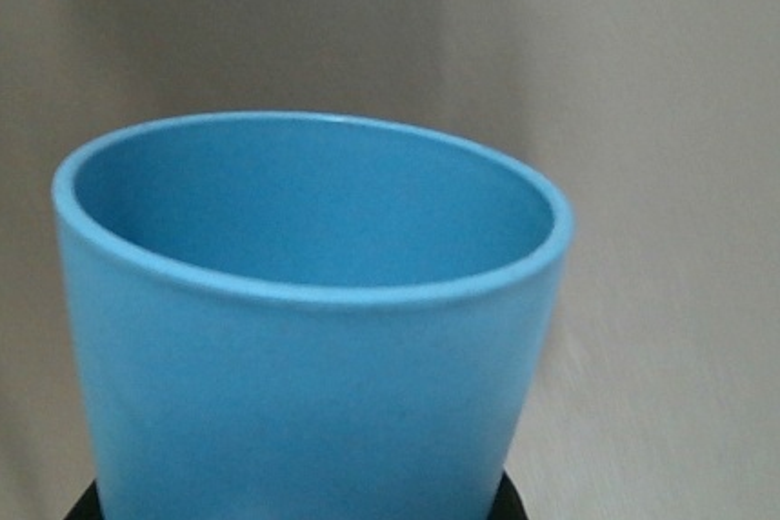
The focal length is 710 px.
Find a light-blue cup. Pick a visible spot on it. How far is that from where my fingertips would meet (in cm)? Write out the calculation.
Where the fingertips would meet: pixel (305, 489), depth ≈ 16.4 cm
Light-blue cup: pixel (313, 295), depth ≈ 9.9 cm
Ahead = object depth - fingertip depth = 9.9 - 16.4 = -6.5 cm
Right of the fingertips ≈ 0.5 cm
Down from the fingertips ≈ -5.1 cm
Straight-line distance = √(ahead² + right² + down²) = √((-6.5)² + 0.5² + (-5.1)²) = 8.3 cm
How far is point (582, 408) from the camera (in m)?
0.20
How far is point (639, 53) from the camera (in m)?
0.19
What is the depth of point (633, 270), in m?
0.19
